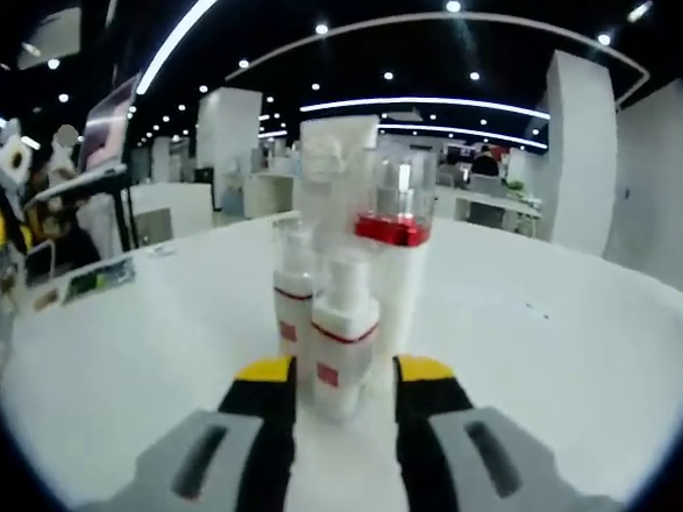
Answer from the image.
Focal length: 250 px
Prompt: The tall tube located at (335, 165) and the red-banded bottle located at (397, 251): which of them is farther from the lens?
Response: tall tube

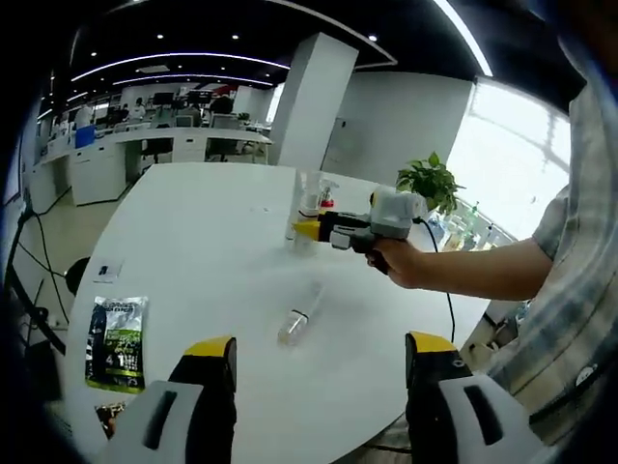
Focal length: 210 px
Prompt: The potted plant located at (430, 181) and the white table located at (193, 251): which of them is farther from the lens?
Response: potted plant

